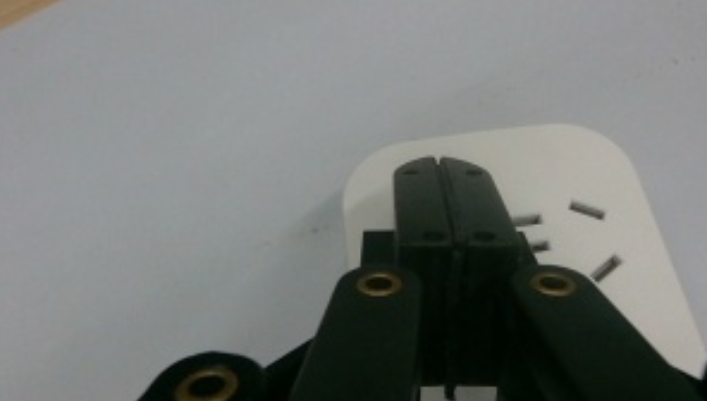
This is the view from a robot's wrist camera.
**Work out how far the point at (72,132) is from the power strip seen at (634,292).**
171 millimetres

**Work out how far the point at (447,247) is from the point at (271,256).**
78 millimetres

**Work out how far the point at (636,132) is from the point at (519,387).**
116 millimetres

